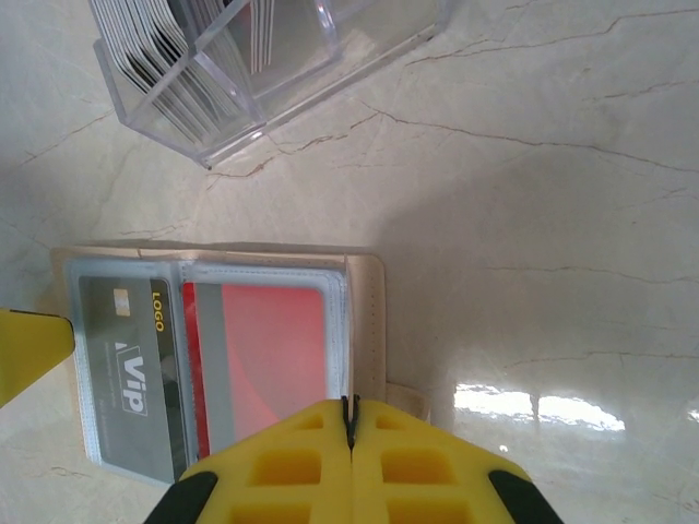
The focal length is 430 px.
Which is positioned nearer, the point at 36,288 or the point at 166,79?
the point at 166,79

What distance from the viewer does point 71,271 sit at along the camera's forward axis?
0.190 meters

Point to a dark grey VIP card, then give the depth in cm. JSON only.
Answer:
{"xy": [126, 371], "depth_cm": 17.7}

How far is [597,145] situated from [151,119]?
112 mm

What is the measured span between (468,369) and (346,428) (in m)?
0.063

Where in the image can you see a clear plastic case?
(240, 66)

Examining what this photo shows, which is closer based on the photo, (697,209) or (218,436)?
(697,209)

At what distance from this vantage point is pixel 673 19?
0.315 ft

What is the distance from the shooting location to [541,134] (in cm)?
11.0

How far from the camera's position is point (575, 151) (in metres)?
0.108

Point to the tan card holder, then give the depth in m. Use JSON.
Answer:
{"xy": [368, 328], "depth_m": 0.136}

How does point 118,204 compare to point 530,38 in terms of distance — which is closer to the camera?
point 530,38

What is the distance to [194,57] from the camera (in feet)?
0.297

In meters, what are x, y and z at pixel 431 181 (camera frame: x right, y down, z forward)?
(0.025, -0.024, 0.124)

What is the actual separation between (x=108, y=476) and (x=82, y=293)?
9.7 cm

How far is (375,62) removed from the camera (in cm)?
12.5

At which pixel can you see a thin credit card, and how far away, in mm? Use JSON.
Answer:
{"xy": [280, 355], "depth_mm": 145}

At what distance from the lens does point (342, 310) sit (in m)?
0.135

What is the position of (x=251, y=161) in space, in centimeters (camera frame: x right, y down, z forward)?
(-3.2, -3.5, 14.8)

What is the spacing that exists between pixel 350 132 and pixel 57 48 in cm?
14.2

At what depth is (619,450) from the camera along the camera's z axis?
0.373ft
